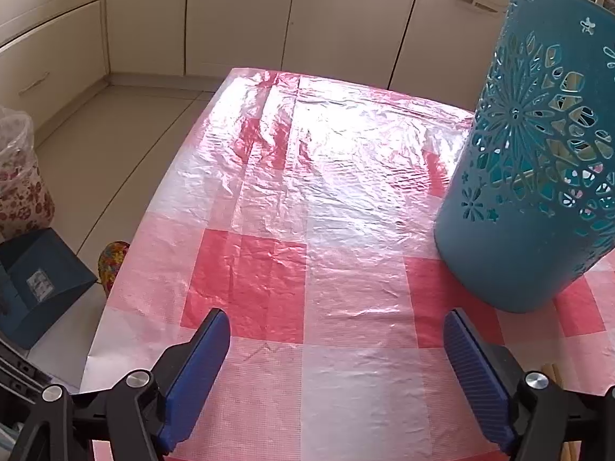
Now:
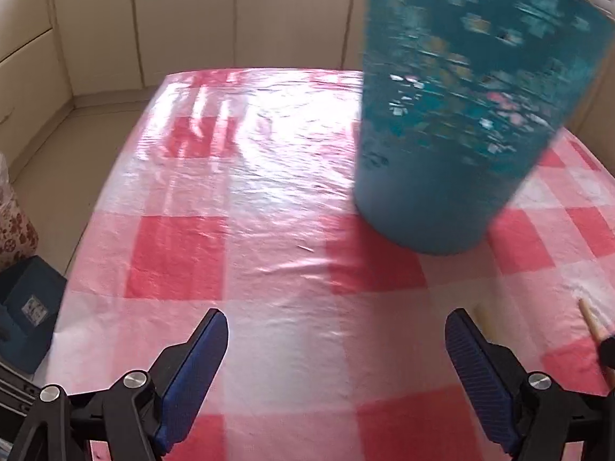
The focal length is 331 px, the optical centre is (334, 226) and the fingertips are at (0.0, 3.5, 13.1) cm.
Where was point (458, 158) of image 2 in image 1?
[570, 227]
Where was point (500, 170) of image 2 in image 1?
[600, 244]
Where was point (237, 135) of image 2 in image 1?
[314, 150]
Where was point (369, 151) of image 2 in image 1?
[476, 202]
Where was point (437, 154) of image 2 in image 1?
[550, 220]
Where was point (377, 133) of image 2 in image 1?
[493, 186]
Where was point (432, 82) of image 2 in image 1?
[572, 152]
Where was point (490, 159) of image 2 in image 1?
[596, 233]
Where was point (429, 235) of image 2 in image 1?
[512, 293]
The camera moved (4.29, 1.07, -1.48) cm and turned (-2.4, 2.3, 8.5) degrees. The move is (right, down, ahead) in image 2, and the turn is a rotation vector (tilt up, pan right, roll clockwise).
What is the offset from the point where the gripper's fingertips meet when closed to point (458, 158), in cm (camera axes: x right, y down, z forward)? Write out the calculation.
Match in image 1: (570, 227)
Lens distortion: too large to triangulate
Depth ≈ 13.6 cm
Right of the camera ≈ 5.5 cm
Down from the camera ≈ -3.0 cm
Offset = (right, down, depth) - fingertips = (5.5, -3.0, 13.6) - (0.0, 3.5, 13.1) = (5.5, -6.5, 0.5) cm
Would closing now pinch that exact spot? no
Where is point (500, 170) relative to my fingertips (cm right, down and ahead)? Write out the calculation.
Match in image 1: (600, 244)
Lens distortion: too large to triangulate
Depth ≈ 13.8 cm
Right of the camera ≈ 7.7 cm
Down from the camera ≈ -2.6 cm
Offset = (right, down, depth) - fingertips = (7.7, -2.6, 13.8) - (0.0, 3.5, 13.1) = (7.7, -6.1, 0.7) cm
Would closing now pinch that exact spot? no
